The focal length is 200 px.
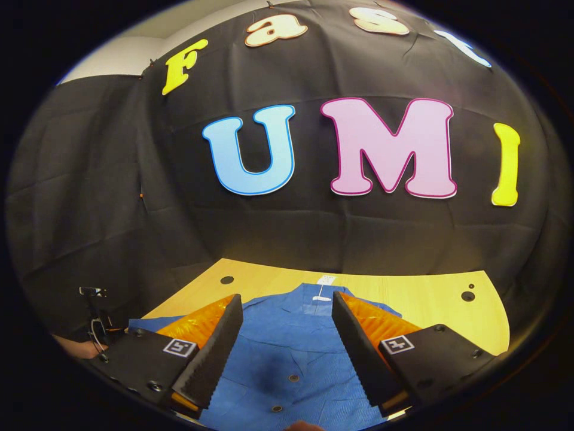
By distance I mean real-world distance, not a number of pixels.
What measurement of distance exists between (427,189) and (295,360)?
579 millimetres

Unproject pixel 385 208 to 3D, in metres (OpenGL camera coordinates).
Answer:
(0.279, 0.025, -0.493)

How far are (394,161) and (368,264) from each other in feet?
1.269

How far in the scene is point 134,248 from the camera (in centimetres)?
63.4

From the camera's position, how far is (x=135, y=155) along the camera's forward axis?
62.5 centimetres

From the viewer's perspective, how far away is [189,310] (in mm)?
492

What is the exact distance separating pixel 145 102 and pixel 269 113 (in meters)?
0.640

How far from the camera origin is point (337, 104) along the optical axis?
0.422 meters

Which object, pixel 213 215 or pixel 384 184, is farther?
pixel 213 215

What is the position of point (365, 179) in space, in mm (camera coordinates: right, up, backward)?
(212, 111, -483)

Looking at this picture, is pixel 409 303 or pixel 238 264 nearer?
pixel 409 303

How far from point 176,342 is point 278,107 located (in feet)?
1.967

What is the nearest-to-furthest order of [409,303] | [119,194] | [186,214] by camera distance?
[409,303], [119,194], [186,214]

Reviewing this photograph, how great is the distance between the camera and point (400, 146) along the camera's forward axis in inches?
15.95

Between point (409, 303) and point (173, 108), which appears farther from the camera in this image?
point (173, 108)

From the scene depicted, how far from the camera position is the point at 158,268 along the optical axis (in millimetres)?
744

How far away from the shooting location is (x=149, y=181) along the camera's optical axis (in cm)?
70.7

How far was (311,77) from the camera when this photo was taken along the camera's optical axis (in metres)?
0.411

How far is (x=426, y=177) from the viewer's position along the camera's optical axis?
1.331 feet

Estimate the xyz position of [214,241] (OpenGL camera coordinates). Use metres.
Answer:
(-0.327, -0.132, -0.811)

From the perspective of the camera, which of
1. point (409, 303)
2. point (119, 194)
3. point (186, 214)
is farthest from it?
point (186, 214)

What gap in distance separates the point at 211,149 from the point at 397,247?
73.3 centimetres

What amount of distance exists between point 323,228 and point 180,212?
2.177 feet
